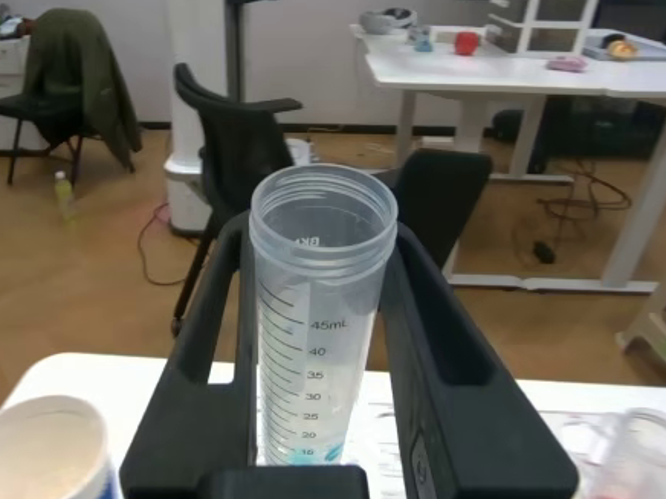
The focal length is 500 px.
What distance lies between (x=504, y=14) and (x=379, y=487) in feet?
5.948

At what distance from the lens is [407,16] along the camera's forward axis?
2.158 meters

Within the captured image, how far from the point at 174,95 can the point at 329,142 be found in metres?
1.384

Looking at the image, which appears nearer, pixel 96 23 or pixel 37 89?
pixel 96 23

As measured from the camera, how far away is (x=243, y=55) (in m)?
1.712

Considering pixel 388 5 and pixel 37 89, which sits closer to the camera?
pixel 37 89

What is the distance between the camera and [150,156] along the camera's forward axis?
8.687 feet

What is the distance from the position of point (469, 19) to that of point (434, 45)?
1.258 metres

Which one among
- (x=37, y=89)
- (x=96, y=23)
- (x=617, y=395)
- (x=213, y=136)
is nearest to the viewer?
(x=617, y=395)

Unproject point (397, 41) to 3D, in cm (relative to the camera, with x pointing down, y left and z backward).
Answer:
(-78.0, -23.8, -189.3)

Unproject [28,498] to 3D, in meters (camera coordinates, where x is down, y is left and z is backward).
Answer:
(0.131, 0.160, -0.240)

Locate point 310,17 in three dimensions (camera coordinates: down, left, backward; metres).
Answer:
(-1.328, 0.132, -2.823)

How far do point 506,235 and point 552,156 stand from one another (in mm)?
1075

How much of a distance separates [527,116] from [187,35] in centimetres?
164.3

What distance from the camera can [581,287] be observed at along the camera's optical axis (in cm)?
179.9

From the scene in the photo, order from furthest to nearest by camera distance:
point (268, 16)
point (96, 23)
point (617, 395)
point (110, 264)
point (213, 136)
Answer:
point (268, 16) > point (96, 23) > point (110, 264) > point (213, 136) > point (617, 395)

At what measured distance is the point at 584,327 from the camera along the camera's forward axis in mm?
1645

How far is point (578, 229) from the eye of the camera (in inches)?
87.26

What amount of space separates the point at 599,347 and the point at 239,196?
119.0 centimetres

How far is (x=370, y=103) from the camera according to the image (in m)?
3.137

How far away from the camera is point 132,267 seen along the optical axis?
1745 mm

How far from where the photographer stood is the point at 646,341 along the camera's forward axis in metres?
1.472
